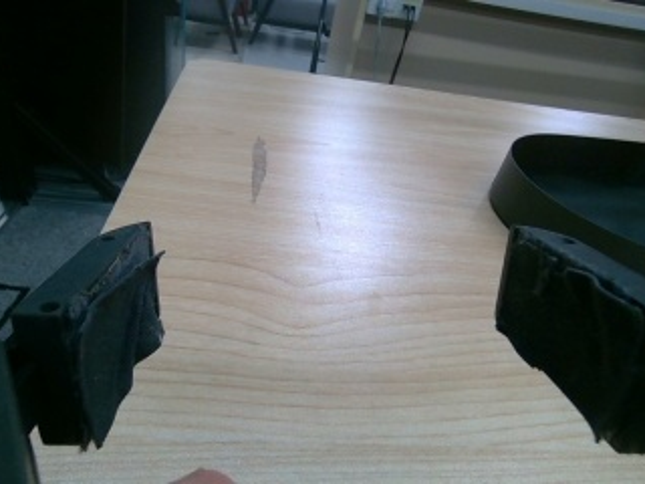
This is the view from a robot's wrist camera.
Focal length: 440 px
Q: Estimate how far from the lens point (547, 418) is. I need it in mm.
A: Approx. 180 millimetres.
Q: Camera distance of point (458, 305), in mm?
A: Approx. 224 millimetres.
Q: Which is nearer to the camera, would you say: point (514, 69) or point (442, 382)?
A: Point (442, 382).
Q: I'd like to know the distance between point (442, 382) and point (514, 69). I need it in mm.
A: Approx. 1419 millimetres.
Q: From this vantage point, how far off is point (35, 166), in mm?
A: Approx. 1047 millimetres.
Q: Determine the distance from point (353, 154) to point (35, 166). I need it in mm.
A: Approx. 1038 millimetres.
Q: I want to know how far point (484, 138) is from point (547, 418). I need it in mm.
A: Approx. 310 millimetres.
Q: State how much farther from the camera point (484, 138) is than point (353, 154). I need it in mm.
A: Approx. 88 millimetres.
